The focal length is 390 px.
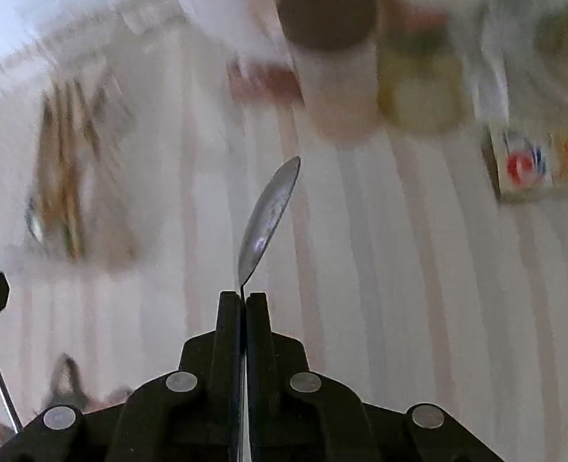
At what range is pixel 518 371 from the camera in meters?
0.20

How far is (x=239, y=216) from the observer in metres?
0.27

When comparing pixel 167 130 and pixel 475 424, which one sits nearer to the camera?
pixel 475 424

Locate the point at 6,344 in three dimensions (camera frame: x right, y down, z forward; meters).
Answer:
(-0.249, 0.110, 0.282)

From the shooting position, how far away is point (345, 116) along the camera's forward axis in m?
0.25

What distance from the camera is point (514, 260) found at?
0.22m

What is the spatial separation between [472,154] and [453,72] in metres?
0.07

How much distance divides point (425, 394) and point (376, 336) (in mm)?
49

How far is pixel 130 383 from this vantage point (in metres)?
0.25

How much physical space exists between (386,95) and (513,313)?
0.573 feet

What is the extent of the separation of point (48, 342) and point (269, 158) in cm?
23.7

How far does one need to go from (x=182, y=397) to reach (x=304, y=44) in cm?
17.8

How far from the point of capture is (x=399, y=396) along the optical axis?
217mm

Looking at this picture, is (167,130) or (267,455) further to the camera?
(167,130)

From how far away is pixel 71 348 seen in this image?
10.63 inches

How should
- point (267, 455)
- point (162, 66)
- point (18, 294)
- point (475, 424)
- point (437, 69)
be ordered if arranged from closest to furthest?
point (267, 455) → point (475, 424) → point (437, 69) → point (18, 294) → point (162, 66)

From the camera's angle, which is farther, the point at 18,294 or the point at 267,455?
the point at 18,294

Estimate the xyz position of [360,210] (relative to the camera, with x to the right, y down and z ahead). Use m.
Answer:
(0.051, -0.013, 0.257)

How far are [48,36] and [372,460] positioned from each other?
0.46 m

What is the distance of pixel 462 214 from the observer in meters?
0.24

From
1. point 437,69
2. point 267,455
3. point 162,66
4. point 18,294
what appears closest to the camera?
point 267,455

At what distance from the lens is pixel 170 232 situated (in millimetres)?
281

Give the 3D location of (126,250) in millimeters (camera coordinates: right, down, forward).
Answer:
(-121, 16, 285)
